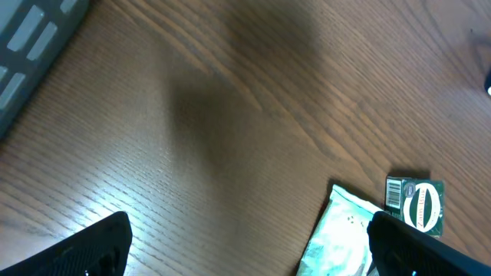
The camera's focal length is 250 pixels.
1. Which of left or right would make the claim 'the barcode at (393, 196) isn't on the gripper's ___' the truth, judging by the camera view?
Left
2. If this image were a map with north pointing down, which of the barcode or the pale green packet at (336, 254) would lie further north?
The pale green packet
